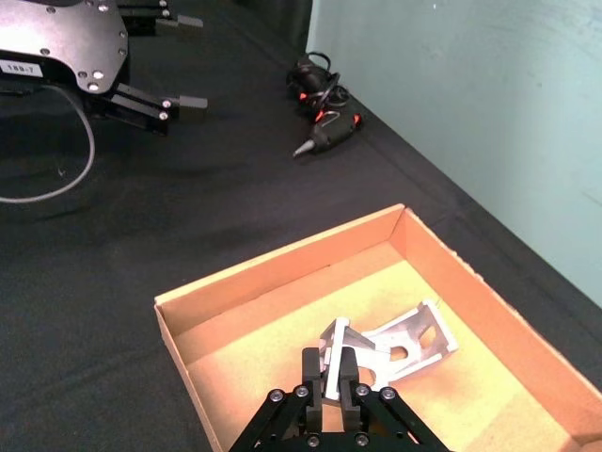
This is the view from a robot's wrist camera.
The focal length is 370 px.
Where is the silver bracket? In the open box.
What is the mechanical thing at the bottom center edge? Gripper
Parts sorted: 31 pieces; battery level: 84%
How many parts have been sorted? 31 pieces have been sorted.
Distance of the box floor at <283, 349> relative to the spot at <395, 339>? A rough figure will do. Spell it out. eight centimetres
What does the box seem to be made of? The box seems to be made of cardboard.
